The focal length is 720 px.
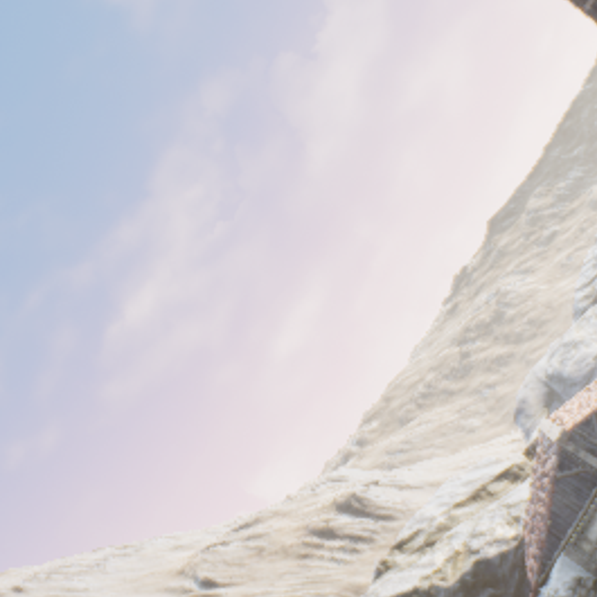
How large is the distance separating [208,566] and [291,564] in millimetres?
10489

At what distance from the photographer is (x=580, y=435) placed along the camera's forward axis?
70.0 feet

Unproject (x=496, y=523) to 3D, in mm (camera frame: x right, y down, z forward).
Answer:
(8486, 9575, 34046)

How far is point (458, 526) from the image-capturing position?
118 ft

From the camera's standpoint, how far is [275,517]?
75796 millimetres

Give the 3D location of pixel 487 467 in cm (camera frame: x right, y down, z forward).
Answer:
(964, 846, 4008)

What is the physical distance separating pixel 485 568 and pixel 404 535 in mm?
6113

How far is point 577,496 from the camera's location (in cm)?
2124

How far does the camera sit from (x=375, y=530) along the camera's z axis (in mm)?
62702

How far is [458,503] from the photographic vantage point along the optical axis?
125 feet

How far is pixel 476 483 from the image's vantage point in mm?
38934

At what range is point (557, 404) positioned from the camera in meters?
43.2

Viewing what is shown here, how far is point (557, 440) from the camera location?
69.7 ft

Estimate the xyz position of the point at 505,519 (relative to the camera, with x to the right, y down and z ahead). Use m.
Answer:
(8.82, 9.31, 33.82)
